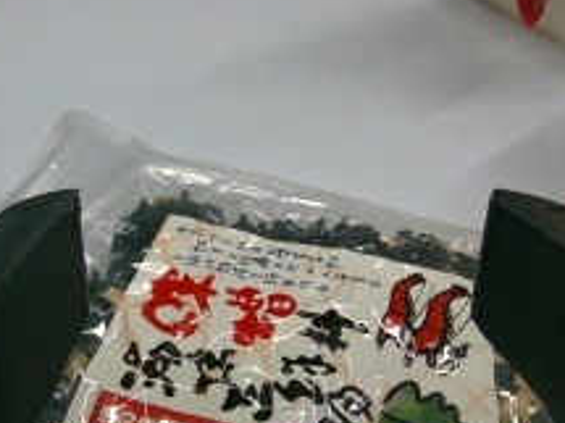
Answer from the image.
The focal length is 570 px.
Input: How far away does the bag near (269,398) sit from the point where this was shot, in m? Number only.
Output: 0.163
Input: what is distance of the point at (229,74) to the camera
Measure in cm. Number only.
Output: 33.2
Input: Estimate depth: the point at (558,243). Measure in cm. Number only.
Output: 9.1
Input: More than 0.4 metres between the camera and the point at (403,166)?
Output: No
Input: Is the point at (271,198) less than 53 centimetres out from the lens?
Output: Yes
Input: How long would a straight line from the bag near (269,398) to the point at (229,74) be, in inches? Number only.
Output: 8.5
